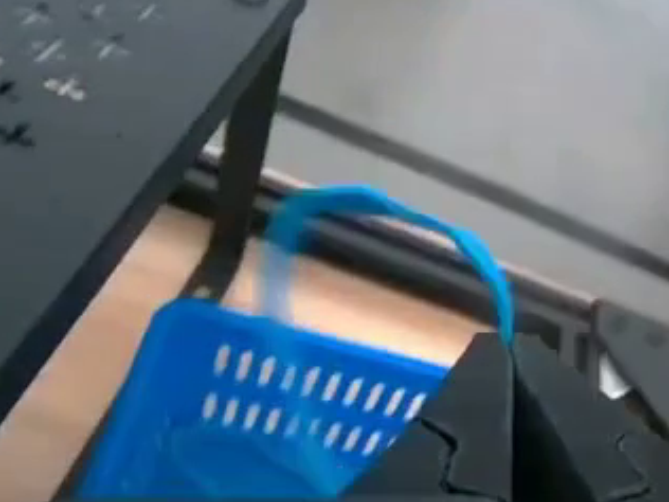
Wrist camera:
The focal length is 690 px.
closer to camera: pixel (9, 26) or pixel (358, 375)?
pixel (9, 26)
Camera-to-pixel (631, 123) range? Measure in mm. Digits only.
1943
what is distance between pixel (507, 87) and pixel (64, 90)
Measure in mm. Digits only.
1874
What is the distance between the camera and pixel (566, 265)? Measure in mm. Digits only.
1526
